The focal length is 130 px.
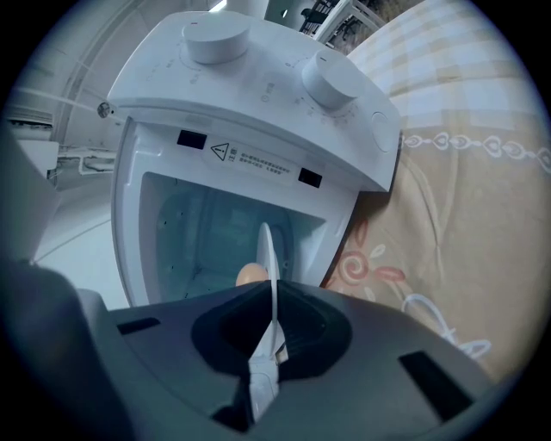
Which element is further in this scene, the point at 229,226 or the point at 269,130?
the point at 229,226

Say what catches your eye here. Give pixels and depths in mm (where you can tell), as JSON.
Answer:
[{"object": "bun", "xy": [250, 276], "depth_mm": 137}, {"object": "plate", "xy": [268, 255]}]

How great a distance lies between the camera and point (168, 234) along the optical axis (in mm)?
189

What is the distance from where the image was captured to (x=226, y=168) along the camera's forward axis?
9.0cm

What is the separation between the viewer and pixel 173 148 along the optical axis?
2.99 inches

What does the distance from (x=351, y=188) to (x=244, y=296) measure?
5.32 inches

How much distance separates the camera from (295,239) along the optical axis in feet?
0.568

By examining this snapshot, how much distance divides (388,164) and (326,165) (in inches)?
2.46

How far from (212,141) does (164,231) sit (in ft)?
0.592

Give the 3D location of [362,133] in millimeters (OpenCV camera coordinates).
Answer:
(66, -64, 77)

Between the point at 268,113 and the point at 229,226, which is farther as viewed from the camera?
the point at 229,226

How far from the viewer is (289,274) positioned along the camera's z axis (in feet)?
0.568

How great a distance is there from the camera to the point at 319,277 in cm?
15.0

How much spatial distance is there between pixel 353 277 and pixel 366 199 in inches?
3.76

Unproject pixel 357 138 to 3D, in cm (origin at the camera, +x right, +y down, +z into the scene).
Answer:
(6.1, -6.0, 7.8)

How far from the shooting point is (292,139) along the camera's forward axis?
75mm

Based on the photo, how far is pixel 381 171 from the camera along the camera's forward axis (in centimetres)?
9.2

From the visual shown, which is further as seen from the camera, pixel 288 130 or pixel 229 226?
pixel 229 226
